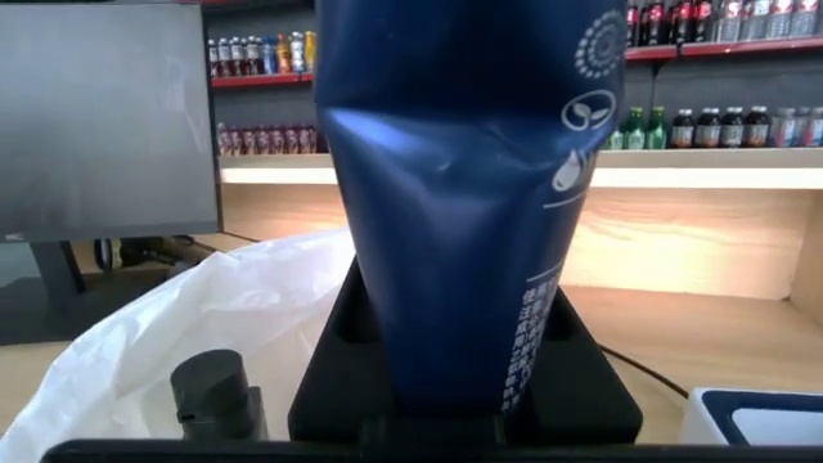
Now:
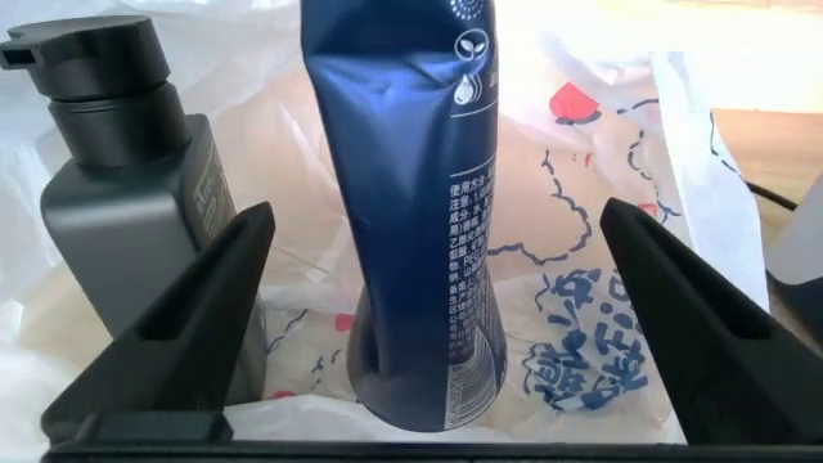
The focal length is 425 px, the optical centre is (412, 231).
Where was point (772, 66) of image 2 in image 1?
[696, 261]
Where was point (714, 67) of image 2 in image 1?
[652, 261]
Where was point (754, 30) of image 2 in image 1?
[674, 235]
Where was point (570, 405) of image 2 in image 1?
out of view
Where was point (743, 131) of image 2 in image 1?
[683, 317]
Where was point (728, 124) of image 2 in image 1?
[671, 309]
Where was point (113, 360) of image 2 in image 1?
on the gripper
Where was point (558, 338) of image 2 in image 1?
out of view
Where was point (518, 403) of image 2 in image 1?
out of view
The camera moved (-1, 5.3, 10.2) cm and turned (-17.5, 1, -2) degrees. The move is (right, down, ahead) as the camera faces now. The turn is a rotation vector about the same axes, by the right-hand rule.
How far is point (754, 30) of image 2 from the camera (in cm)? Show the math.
In image 1: (674, 235)
Lens distortion: small
Corrected for the turn = (674, 235) rotated by (17.5, -1, 2) degrees = (676, 112)
Disparity in y = 112 − 30 = 82 px
Pixels from centre = 112 − 231 = -119 px
Depth = (focal length × move down − pixels from centre × move ahead) ÷ disparity = (425 × 5.3 − (-119) × 10.2) ÷ 82 = (2252.5 − (-1213.8)) ÷ 82 = 3466.3 ÷ 82 = 42.3 cm
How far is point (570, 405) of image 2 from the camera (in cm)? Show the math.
In image 1: out of view, so can't triangulate
Estimated depth ≈ 16.7 cm
